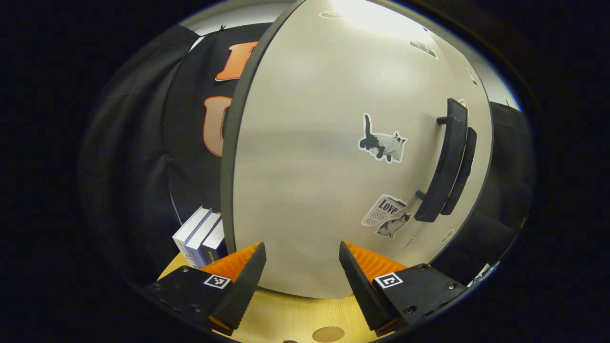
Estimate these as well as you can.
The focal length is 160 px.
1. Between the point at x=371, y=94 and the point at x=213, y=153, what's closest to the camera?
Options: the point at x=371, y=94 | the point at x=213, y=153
the point at x=371, y=94
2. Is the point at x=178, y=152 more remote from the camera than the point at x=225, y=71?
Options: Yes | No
Yes
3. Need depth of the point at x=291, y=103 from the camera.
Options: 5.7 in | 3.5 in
5.7 in
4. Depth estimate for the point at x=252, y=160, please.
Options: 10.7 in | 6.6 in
6.6 in
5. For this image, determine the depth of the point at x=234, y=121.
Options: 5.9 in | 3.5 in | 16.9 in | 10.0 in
5.9 in
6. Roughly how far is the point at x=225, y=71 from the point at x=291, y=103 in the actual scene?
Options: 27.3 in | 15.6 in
27.3 in
